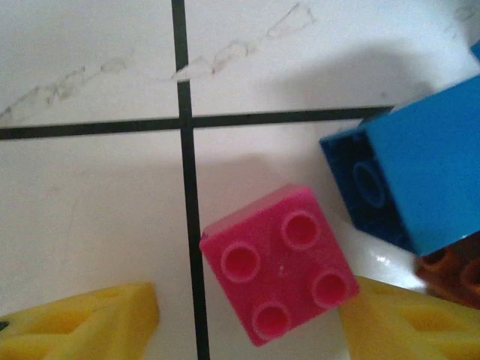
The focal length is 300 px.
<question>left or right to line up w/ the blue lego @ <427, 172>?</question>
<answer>right</answer>
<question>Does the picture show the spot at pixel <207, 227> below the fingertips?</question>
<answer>no</answer>
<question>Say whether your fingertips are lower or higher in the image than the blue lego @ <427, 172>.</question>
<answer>lower</answer>
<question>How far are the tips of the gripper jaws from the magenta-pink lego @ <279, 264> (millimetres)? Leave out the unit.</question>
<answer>27</answer>
